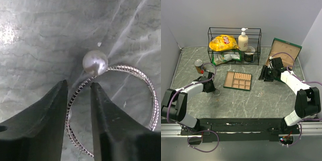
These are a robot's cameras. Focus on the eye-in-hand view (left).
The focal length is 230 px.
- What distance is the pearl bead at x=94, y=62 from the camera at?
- 14.4 cm.
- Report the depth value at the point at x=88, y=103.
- 16.3 cm.
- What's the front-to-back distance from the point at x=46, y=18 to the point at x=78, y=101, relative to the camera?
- 2.9 cm.
